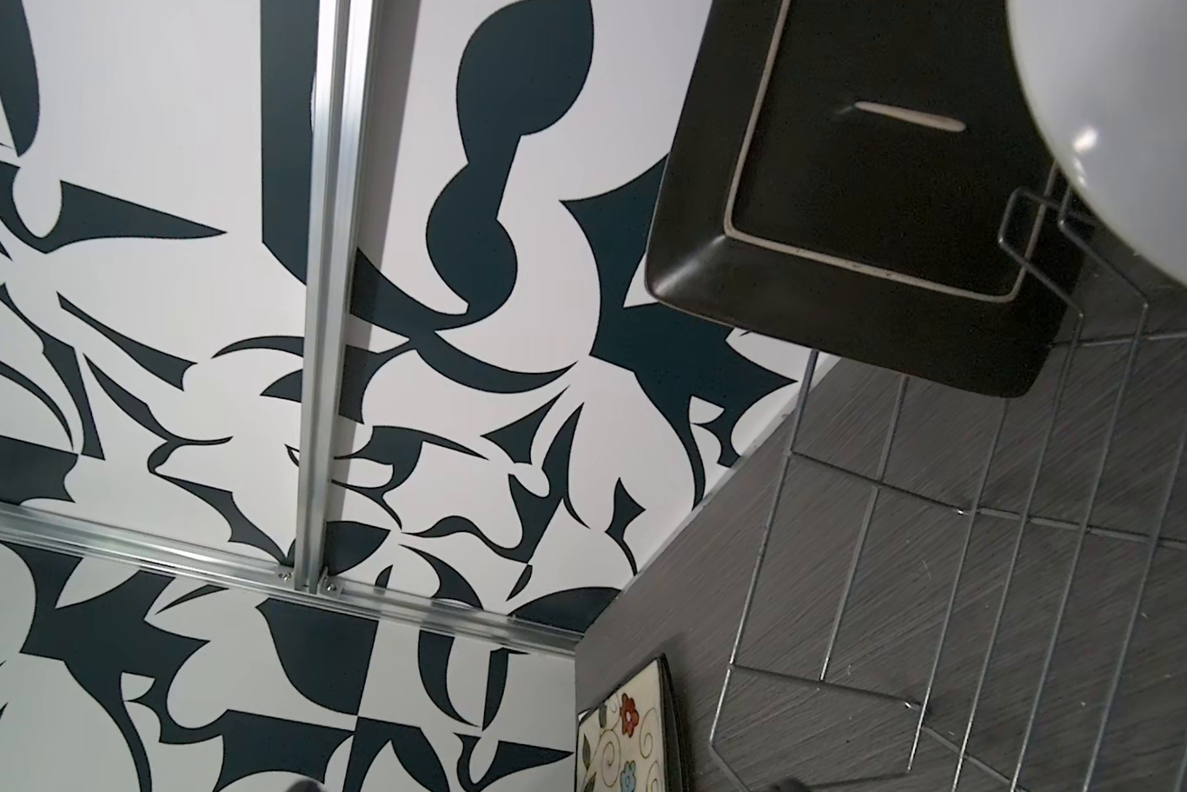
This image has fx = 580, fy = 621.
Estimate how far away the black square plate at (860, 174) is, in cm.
26.7
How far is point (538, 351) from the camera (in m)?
0.540
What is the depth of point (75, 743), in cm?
64.4
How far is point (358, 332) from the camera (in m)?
0.531
